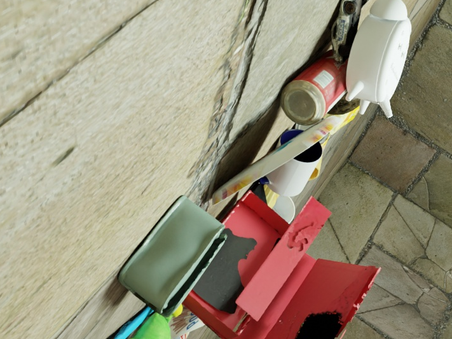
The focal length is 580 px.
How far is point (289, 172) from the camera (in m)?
0.989
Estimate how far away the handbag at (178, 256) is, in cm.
67.7
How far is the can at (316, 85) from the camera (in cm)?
85.5
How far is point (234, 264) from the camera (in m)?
1.043
